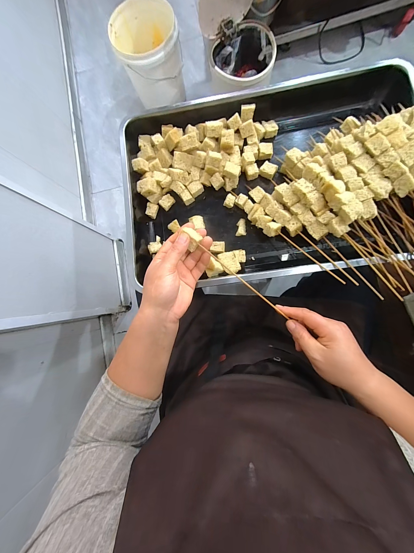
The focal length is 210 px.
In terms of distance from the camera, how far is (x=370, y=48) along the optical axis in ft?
3.673

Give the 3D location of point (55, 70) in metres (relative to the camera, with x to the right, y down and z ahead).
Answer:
(-0.801, -1.087, 1.114)

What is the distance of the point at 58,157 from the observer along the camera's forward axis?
3.342 ft

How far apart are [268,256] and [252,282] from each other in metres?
0.623

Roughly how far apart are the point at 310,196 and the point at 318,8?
1.344 meters

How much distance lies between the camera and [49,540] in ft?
0.598

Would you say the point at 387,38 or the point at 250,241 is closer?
the point at 250,241

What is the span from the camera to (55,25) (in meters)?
1.194

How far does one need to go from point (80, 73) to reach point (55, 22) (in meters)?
0.268

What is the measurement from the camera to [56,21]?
120.1 cm

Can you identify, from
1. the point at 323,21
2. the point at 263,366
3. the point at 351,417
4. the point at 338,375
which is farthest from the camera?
the point at 323,21

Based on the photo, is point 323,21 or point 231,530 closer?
point 231,530

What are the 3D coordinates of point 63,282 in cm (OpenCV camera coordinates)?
(-44.6, 1.7, 65.5)

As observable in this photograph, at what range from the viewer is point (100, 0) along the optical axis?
1.318 metres

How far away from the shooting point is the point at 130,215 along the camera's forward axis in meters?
0.419

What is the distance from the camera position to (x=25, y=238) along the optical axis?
55.7 cm

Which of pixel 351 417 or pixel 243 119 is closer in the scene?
pixel 351 417

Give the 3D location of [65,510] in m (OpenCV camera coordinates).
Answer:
(-0.135, 0.223, 0.201)

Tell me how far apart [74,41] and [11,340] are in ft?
5.691

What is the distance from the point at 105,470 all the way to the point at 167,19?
1.628 m

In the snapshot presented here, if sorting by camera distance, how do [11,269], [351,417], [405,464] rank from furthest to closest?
[11,269], [351,417], [405,464]

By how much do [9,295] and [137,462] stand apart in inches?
20.39

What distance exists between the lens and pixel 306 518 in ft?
0.491
